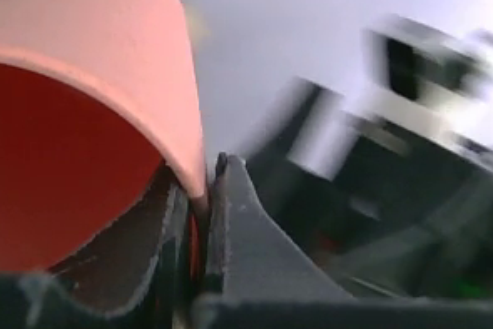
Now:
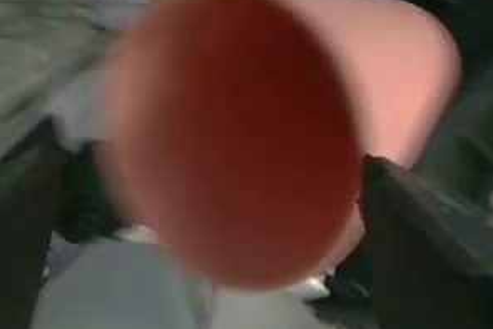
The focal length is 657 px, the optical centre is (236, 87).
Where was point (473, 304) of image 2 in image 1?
on the gripper
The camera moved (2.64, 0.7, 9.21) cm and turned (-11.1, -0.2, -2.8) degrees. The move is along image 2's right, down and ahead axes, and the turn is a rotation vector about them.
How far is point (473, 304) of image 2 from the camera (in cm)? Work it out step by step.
In image 1: it moves with the camera, so can't triangulate
Depth by eye ≈ 8.0 cm
